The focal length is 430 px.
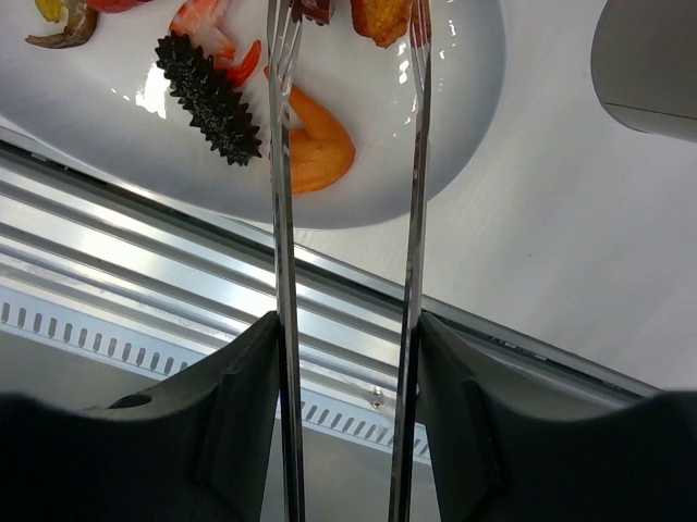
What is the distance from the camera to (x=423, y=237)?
0.287 meters

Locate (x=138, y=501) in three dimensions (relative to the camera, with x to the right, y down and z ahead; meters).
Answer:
(-0.028, 0.031, 0.056)

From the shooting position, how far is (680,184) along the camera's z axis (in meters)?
0.282

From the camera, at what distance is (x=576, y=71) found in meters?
0.249

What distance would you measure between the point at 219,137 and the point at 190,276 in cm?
11.4

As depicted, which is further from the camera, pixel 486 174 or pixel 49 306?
pixel 49 306

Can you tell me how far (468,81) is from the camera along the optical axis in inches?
9.07

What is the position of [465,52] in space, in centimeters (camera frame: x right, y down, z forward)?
(6.0, -11.4, 22.6)

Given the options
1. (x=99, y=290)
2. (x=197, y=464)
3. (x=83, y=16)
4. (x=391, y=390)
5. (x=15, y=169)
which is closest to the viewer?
(x=197, y=464)

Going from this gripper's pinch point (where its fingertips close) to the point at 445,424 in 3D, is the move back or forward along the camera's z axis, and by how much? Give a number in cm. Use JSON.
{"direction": "back", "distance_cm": 4.7}

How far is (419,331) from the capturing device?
5.40 inches

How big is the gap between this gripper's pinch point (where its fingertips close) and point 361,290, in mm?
170

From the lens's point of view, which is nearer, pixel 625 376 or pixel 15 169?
pixel 15 169

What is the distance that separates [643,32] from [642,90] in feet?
0.090

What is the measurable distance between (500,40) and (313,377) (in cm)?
26.4

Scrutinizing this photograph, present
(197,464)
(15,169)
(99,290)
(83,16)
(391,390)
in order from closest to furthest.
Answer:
(197,464) < (83,16) < (15,169) < (99,290) < (391,390)

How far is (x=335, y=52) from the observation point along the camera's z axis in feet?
0.768

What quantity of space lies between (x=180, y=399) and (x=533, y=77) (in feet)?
0.854

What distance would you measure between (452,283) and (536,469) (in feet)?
0.850

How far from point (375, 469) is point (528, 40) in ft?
1.187

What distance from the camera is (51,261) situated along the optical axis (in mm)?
291

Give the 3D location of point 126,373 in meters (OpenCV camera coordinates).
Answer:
(-0.179, 0.085, 0.334)

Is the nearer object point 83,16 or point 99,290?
point 83,16

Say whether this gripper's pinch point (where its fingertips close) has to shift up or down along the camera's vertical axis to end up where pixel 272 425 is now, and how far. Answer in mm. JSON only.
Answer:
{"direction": "down", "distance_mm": 29}

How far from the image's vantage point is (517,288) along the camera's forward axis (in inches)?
12.35

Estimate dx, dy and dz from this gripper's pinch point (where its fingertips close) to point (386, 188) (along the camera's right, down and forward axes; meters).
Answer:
(0.021, -0.065, 0.105)

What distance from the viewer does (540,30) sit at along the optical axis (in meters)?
0.239
